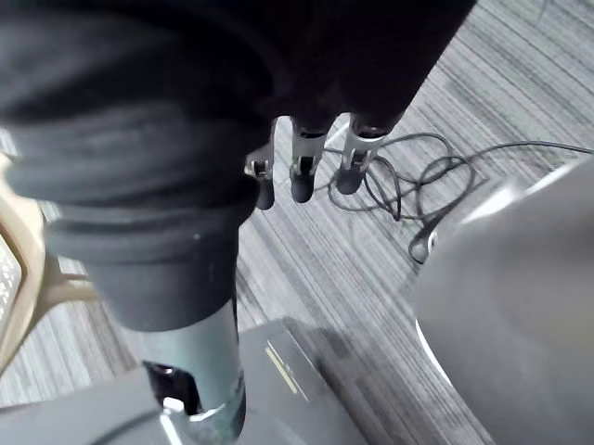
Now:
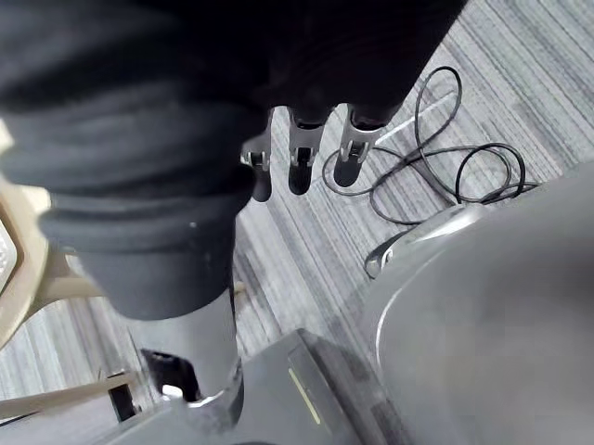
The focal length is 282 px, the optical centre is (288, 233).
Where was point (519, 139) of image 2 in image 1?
[452, 116]
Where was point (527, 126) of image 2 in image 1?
[457, 103]
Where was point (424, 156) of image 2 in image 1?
hidden
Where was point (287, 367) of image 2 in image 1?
[264, 347]
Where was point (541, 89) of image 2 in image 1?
[465, 67]
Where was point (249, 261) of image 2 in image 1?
hidden
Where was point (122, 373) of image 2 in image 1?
hidden
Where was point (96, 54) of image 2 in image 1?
on the gripper
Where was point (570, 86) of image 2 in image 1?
[491, 59]
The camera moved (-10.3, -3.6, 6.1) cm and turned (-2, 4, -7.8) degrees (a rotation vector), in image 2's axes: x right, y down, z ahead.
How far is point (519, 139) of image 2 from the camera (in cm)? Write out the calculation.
Match in image 1: (452, 116)
Lens distortion: small
With the camera's turn undone = (452, 116) rotated by (2, -4, 7.8) degrees = (443, 131)
Parallax in x = 443 − 519 = -76 px
Pixels from centre = 443 − 288 = 155 px
Depth = (focal length × move right − pixels from centre × move ahead) / parallax = (282 × (-10.3) − 155 × 6.1) / (-76) = (-2904.6 − 945.5) / (-76) = -3850.1 / (-76) = 50.7 cm
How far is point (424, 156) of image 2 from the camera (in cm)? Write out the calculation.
Match in image 1: hidden, so can't triangulate
Depth by eye ≈ 54.4 cm
